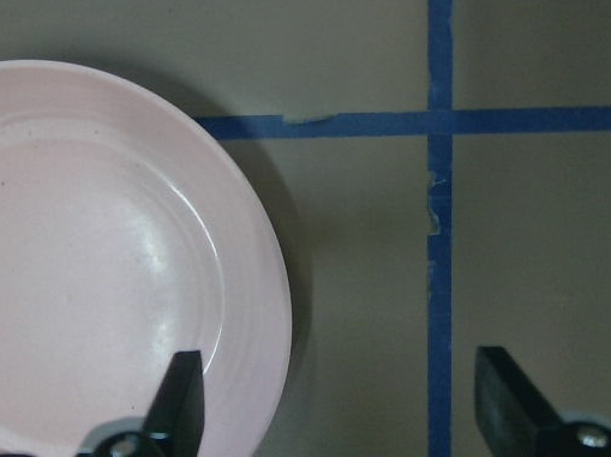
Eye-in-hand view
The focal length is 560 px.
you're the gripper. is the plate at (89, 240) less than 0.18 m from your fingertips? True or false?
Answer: true
